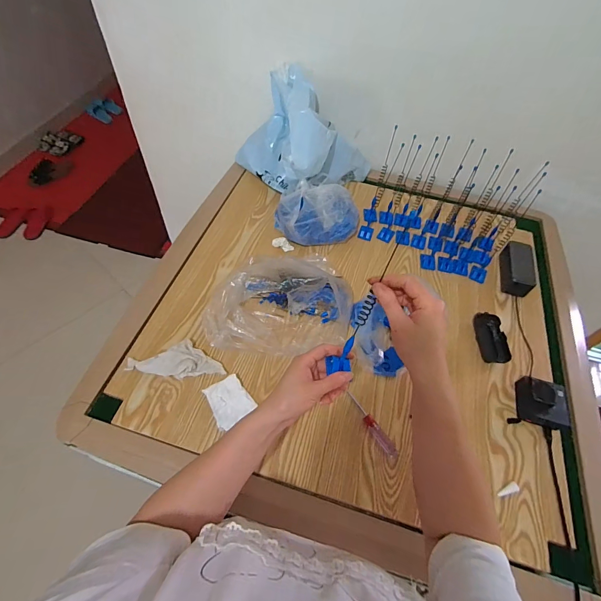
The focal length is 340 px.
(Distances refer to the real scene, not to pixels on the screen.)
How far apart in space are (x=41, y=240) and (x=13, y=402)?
0.872 meters

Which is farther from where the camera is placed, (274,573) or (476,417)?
(476,417)

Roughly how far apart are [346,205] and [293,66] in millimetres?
412

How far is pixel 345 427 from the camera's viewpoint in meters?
0.599

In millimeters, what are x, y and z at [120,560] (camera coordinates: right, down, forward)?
(-153, 222, 289)

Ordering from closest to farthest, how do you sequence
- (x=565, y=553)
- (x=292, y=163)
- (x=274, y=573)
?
1. (x=274, y=573)
2. (x=565, y=553)
3. (x=292, y=163)

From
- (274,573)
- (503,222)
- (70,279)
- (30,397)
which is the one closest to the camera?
(274,573)

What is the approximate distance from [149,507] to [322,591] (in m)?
0.226

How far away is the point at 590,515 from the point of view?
0.561 meters

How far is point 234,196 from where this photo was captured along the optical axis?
933mm

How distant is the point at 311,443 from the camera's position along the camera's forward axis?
1.915ft

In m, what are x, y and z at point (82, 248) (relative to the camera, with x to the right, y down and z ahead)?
(-1.238, -0.297, 1.938)

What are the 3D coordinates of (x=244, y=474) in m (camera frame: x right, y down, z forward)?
(-0.071, 0.219, 0.430)

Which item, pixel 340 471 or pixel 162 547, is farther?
pixel 340 471

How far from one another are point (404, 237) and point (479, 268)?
0.192 meters

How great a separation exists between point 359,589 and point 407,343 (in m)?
0.231

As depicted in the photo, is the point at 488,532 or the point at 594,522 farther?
the point at 594,522

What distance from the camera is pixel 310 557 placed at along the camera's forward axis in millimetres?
357

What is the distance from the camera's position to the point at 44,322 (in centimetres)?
170.3

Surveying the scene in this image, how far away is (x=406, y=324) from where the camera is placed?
36.1 cm

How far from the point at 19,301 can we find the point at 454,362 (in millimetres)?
2001

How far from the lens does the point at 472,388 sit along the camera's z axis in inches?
26.03

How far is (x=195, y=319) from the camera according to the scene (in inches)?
27.58
